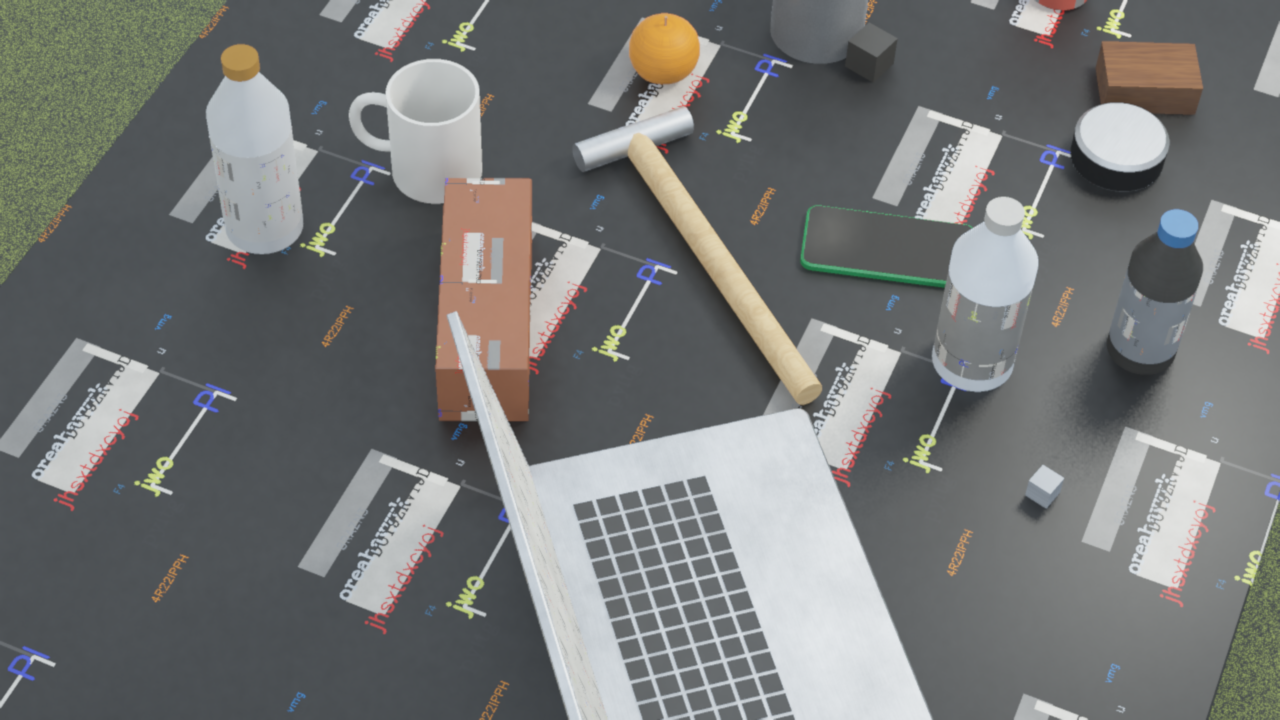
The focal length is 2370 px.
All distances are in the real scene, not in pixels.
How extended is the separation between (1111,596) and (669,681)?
36.2cm

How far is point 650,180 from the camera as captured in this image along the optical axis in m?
2.113

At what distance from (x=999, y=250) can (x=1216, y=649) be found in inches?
13.95

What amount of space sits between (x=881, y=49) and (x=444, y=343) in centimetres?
54.7

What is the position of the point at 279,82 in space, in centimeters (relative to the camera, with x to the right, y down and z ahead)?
(-33.4, -25.7, 220.1)

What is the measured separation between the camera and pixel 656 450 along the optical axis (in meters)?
1.937

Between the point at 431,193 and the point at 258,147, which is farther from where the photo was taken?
the point at 431,193

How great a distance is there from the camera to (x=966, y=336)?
1948 mm

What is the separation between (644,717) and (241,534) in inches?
14.26

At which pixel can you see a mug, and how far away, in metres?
(427, 143), 2.053 metres

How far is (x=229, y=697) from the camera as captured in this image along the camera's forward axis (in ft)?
5.898

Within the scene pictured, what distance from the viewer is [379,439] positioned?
1.951m

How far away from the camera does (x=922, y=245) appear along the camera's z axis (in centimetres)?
208.7

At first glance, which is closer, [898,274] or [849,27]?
[898,274]

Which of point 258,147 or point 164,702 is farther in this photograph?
point 258,147

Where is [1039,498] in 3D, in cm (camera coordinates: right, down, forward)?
(32.4, 11.2, 192.3)

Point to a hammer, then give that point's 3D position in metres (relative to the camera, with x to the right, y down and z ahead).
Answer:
[700, 236], at (0.053, -0.107, 2.065)

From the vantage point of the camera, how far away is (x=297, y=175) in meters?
2.053

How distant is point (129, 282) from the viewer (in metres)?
2.047
